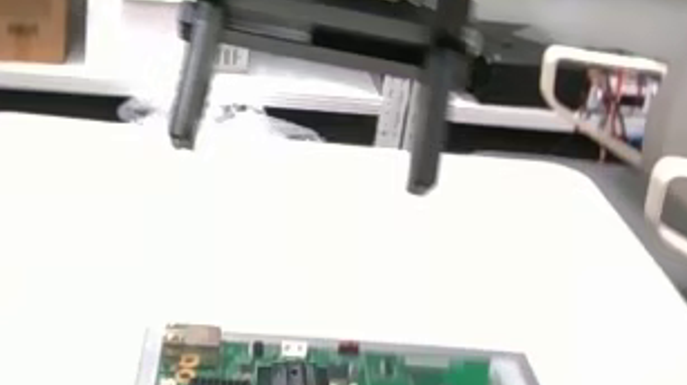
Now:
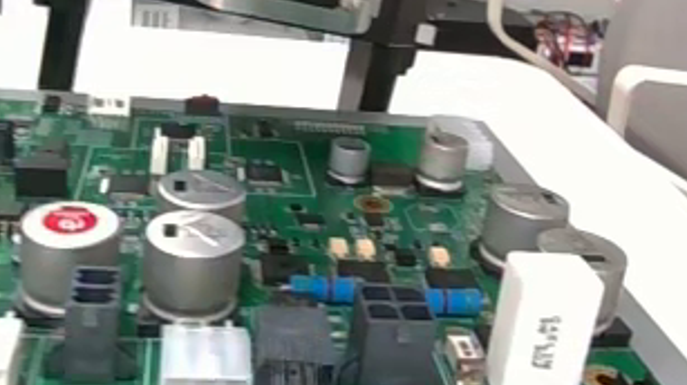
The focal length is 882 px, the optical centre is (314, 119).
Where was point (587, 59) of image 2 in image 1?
[638, 100]
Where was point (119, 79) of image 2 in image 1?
[232, 196]
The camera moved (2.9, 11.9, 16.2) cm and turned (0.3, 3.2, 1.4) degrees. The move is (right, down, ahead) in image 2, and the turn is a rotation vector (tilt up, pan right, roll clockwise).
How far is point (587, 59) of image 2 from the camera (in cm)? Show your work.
In image 1: (638, 100)
Lens distortion: small
Corrected for the turn = (638, 100) rotated by (-0.3, -3.2, -1.4) degrees = (583, 98)
Disparity in y = 98 − 59 = 39 px
Pixels from centre = 98 − 119 = -21 px
Depth = (focal length × move down − pixels from centre × move ahead) / disparity = (882 × 11.9 − (-21) × 16.2) / 39 = (10495.8 − (-340.2)) / 39 = 10836 / 39 = 277.8 cm
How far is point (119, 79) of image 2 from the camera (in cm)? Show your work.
In image 1: (232, 196)
Lens distortion: small
Corrected for the turn = (232, 196) rotated by (-0.3, -3.2, -1.4) degrees = (184, 204)
Disparity in y = 204 − 79 = 125 px
Pixels from centre = 204 − 119 = 85 px
Depth = (focal length × move down − pixels from centre × move ahead) / disparity = (882 × 11.9 − 85 × 16.2) / 125 = (10495.8 − 1377) / 125 = 9118.8 / 125 = 73.0 cm
